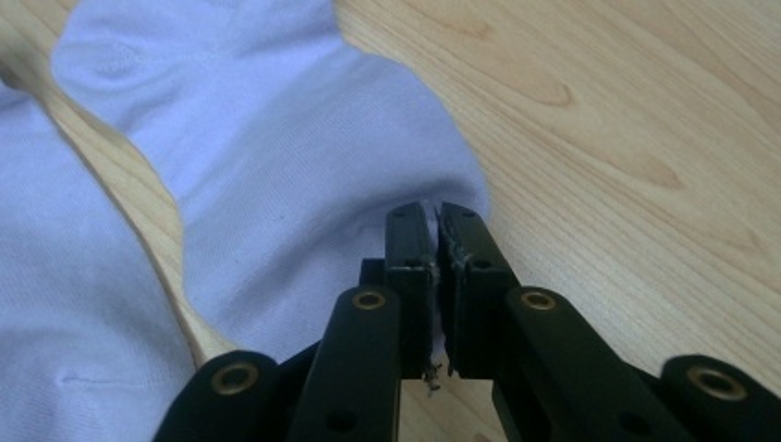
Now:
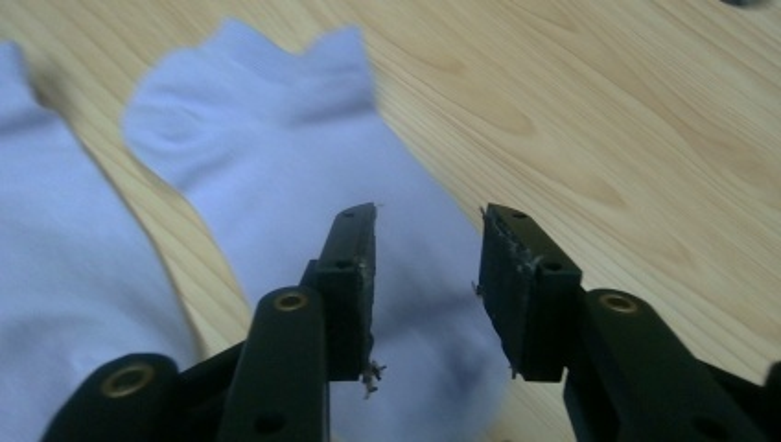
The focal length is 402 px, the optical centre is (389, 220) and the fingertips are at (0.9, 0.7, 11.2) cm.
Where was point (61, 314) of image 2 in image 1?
[39, 328]
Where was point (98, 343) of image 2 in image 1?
[82, 360]
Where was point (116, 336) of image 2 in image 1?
[101, 351]
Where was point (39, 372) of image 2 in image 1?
[19, 394]
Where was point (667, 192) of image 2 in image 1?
[733, 170]
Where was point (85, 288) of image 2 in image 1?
[65, 296]
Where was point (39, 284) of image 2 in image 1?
[14, 294]
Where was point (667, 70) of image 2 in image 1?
[733, 28]
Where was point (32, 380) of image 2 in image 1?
[9, 403]
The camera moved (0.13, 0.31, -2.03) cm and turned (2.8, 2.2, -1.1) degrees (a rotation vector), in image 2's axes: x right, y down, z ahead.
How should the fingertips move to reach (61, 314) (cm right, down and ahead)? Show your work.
Same point in image 1: (39, 328)
Lens distortion: small
Without the rotation = (39, 328) rotated by (-2.8, -2.2, 1.1) degrees = (3, 346)
Disparity in x = 3 - 61 = -58 px
Pixels from centre = 3 - 389 = -386 px
Depth = (focal length · move right - pixels from centre · move ahead) / disparity = (402 · 0.13 - (-386) · (-2.03)) / (-58) = (52.26 - 783.58) / (-58) = -731.32 / (-58) = 12.6 cm
Right of the camera = (x - centre x) · depth / focal length = (61 - 389) · 12.6 / 402 = -10.3 cm
Down from the camera = (y - centre y) · depth / focal length = (314 - 220) · 12.6 / 402 = 2.9 cm
From the fingertips = (right, down, depth) - fingertips = (-10.3, 2.9, 12.6) - (0.9, 0.7, 11.2) = (-11.2, 2.2, 1.4) cm
Between the fingers? no
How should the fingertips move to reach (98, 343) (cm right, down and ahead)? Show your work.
Same point in image 1: (82, 360)
Lens distortion: small
Without the rotation = (82, 360) rotated by (-2.8, -2.2, 1.1) degrees = (48, 381)
Disparity in x = 48 - 98 = -50 px
Pixels from centre = 48 - 389 = -341 px
Depth = (focal length · move right - pixels from centre · move ahead) / disparity = (402 · 0.13 - (-341) · (-2.03)) / (-50) = (52.26 - 692.23) / (-50) = -639.97 / (-50) = 12.8 cm
Right of the camera ≈ -9.4 cm
Down from the camera ≈ 4.0 cm
From the fingertips = (right, down, depth) - fingertips = (-9.4, 4.0, 12.8) - (0.9, 0.7, 11.2) = (-10.3, 3.3, 1.6) cm
Between the fingers? no
